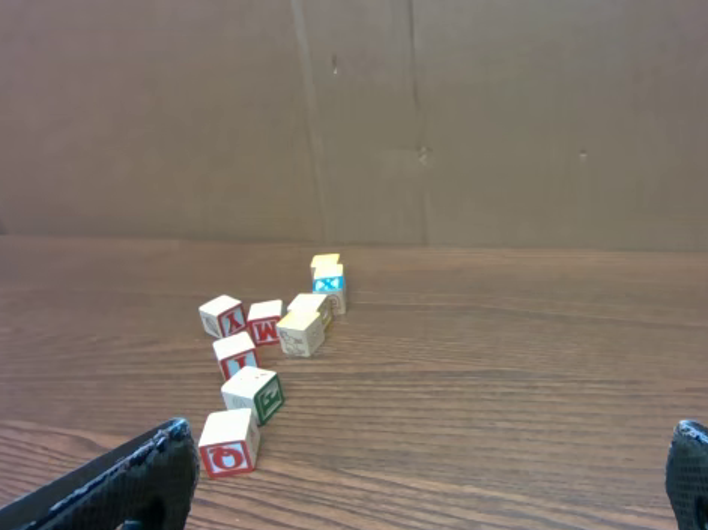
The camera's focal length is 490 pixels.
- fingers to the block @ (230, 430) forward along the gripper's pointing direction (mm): 174
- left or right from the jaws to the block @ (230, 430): left
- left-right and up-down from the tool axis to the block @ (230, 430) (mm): 132 to the left, 159 down
